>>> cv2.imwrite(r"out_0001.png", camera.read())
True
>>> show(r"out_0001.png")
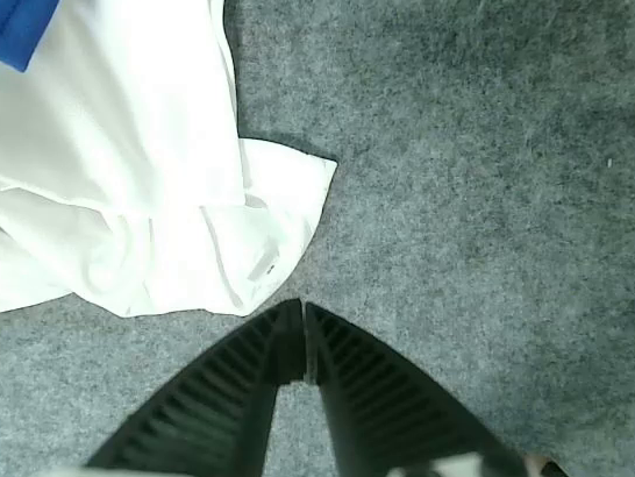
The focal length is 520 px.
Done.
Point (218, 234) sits 21.3 centimetres from the camera.
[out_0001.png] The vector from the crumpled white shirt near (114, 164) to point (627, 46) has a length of 20.0 centimetres.
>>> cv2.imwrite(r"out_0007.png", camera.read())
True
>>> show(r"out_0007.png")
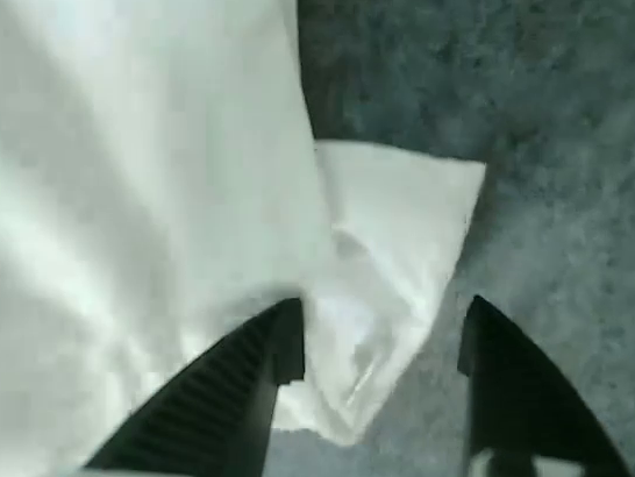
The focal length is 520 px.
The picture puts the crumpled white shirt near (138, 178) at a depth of 10.2 centimetres.
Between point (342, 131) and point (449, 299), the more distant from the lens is point (449, 299).
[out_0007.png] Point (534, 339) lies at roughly 14.8 centimetres from the camera.
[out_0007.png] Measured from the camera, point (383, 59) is 11.0 centimetres away.
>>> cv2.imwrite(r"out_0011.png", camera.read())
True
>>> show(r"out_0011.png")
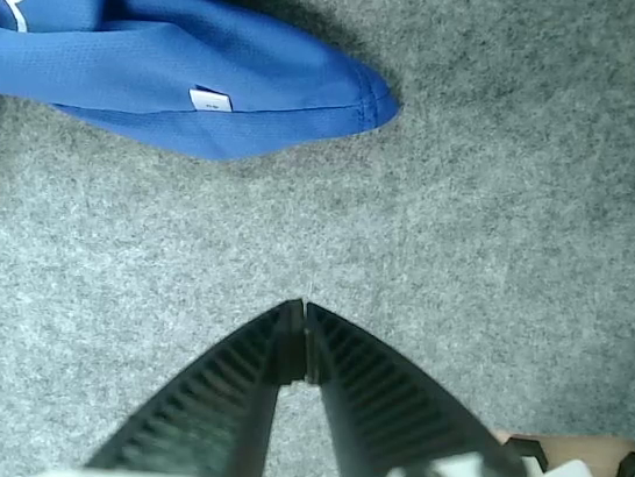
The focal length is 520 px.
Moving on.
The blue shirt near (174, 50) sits 17.6 centimetres from the camera.
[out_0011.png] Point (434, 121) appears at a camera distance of 21.6 centimetres.
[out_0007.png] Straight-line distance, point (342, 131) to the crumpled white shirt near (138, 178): 4.4 centimetres.
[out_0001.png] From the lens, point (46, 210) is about 19.1 centimetres away.
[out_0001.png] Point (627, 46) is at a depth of 19.7 centimetres.
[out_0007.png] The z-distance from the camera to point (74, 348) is 10.0 centimetres.
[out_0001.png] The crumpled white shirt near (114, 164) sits 19.9 centimetres from the camera.
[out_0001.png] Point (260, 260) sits 21.3 centimetres from the camera.
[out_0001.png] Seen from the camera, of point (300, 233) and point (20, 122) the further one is point (300, 233).
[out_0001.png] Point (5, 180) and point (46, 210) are 2.4 centimetres apart.
